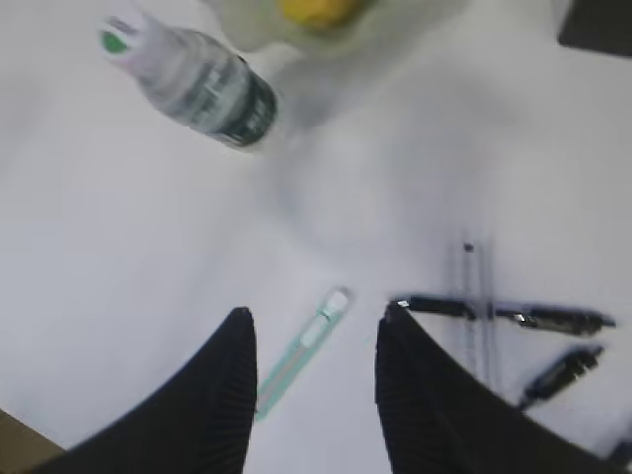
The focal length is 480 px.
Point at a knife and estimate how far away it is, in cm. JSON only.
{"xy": [295, 365], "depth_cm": 38.7}
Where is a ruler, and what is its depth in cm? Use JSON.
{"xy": [474, 296], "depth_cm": 35.1}
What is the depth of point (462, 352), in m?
0.351
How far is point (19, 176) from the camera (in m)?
0.491
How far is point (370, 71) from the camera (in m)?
0.392
